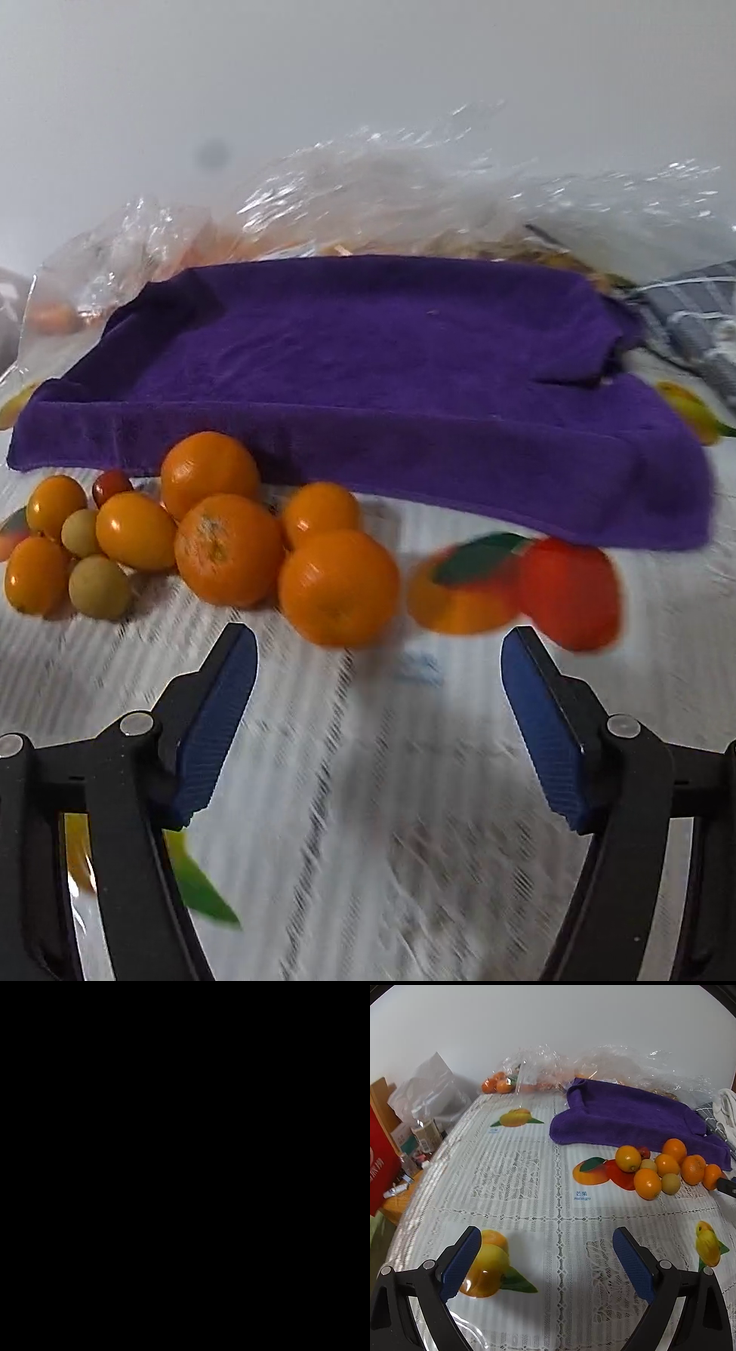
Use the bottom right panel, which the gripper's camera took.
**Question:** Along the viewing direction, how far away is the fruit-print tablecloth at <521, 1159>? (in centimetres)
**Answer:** 21.4 cm.

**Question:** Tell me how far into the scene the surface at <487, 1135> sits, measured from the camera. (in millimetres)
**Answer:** 250 mm.

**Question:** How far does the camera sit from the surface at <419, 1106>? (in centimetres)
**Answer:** 28.9 cm.

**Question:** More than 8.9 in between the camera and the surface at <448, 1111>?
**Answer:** Yes.

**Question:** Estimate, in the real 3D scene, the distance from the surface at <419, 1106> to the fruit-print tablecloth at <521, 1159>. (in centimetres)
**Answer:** 30.3 cm.

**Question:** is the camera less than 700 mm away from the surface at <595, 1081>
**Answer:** Yes.

